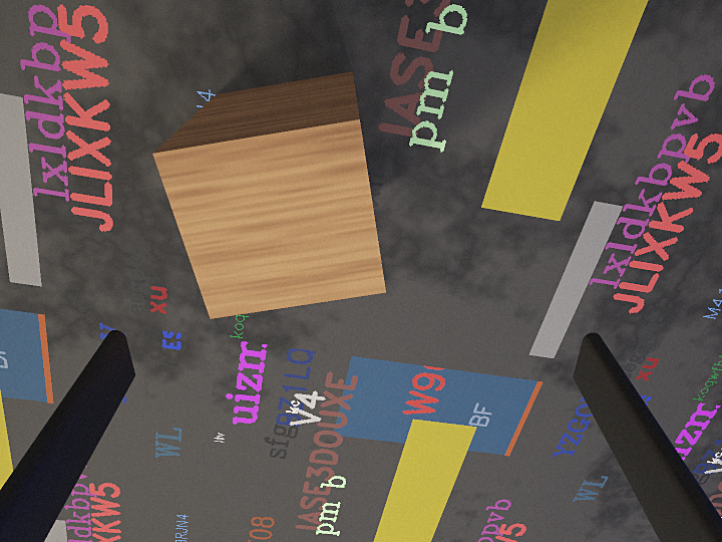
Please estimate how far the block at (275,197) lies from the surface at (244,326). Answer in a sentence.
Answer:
The Euclidean distance from the block at (275,197) to the surface at (244,326) measures 13.0 cm.
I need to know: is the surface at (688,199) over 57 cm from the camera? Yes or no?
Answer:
no
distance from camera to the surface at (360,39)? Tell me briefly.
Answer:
The surface at (360,39) is at a depth of 20.1 cm.
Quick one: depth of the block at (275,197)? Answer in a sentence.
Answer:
The range from the camera to the block at (275,197) is 14.4 cm.
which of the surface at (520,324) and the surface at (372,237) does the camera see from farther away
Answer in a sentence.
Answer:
Between the surface at (520,324) and the surface at (372,237), the object deeper in the scene is the surface at (520,324).
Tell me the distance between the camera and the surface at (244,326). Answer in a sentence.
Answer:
From where the picture was taken, the surface at (244,326) is about 26.0 cm away.
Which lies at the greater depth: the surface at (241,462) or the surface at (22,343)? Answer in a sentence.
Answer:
Out of the surface at (241,462) and the surface at (22,343), the one further from the camera is the surface at (241,462).
